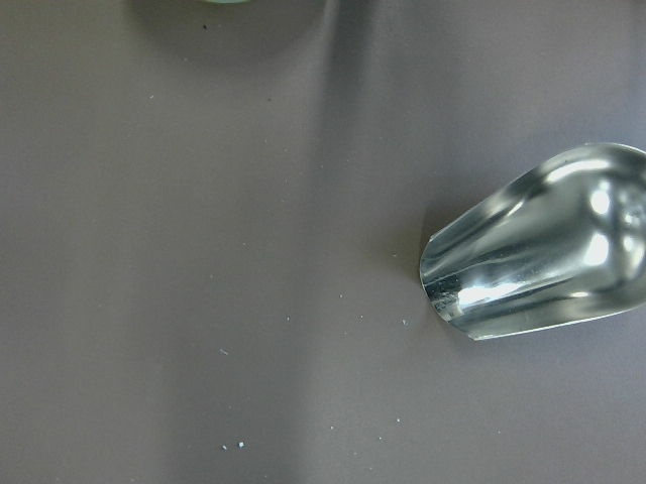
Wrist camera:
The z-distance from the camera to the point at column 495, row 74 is 30.8 centimeters.
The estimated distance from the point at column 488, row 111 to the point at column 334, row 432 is 23.3 centimeters.
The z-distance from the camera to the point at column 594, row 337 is 30.3 centimeters.
